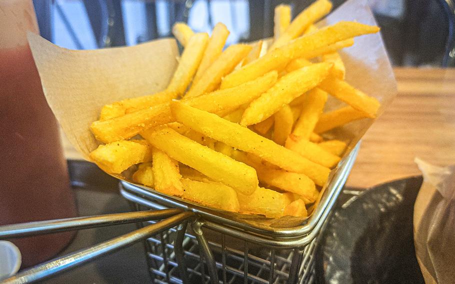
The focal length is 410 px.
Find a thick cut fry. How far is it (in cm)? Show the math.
Location: (248, 141)
Edge pixels: (171, 108), (327, 176)
Size in the image = √((327 − 171)² + (176 − 108)²) = 170 px
Real size ≈ 8.0 cm
Depth = focal length × real size / size in the image = 410 × 8.0 / 170 = 19.3 cm
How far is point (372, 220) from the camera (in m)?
0.238
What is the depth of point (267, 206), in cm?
18.6
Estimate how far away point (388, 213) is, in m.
0.242
